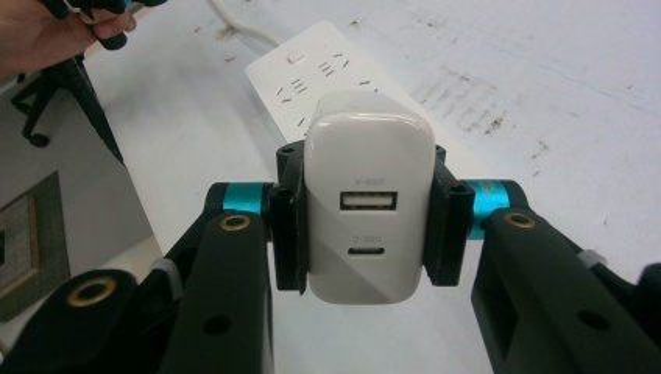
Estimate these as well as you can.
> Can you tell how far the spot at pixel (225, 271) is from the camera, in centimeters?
Approx. 6.1 centimeters.
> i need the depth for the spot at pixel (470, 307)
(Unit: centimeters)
Approx. 18.0 centimeters.
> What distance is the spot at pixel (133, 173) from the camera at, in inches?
Approx. 12.4 inches.
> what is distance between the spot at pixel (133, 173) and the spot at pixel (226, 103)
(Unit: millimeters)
Approx. 109 millimeters.
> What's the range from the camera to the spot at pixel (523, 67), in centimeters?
Approx. 24.7 centimeters.
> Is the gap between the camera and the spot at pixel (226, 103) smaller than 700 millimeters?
Yep.
